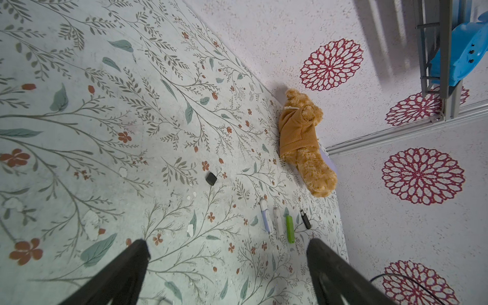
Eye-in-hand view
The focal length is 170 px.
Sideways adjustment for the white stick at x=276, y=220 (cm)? Right 10.5 centimetres.
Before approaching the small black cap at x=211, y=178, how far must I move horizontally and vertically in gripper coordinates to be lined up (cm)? Left 3.6 centimetres, down 8.2 centimetres.
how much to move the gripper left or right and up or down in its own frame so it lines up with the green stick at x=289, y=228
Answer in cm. Right 14.5 centimetres, down 26.7 centimetres.
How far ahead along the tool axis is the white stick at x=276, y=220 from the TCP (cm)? 22.6 centimetres.
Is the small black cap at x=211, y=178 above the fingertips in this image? Yep.
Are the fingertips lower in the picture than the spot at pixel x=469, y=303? Nope.
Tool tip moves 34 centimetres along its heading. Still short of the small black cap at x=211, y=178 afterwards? Nope.
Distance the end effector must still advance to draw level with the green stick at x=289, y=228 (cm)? 23.6 centimetres.
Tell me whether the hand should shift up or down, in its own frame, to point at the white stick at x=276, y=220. Down.
